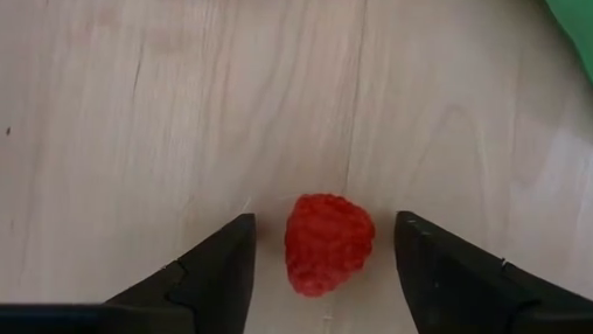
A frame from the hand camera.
Looking at the spot at x=404, y=182 and the spot at x=232, y=283, what sits nearer the lens is the spot at x=232, y=283.
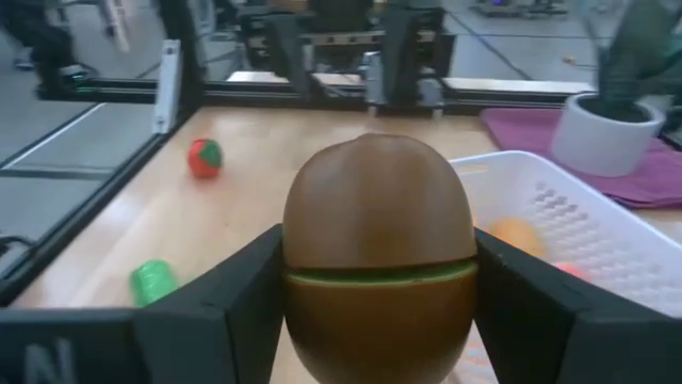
Looking at the spot at x=501, y=127 and the kiwi at x=379, y=256, what sits nearer the lens is the kiwi at x=379, y=256.
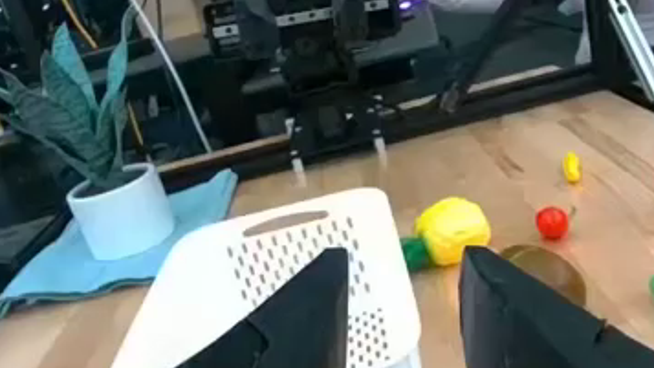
Looking at the spot at x=239, y=198 and the spot at x=37, y=202, what sits nearer the lens is the spot at x=239, y=198.
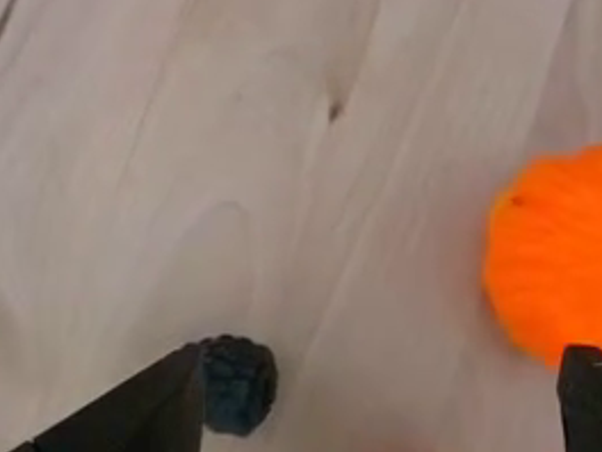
Looking at the spot at x=537, y=238 and the spot at x=464, y=53, what sits nearer the lens is the spot at x=537, y=238.
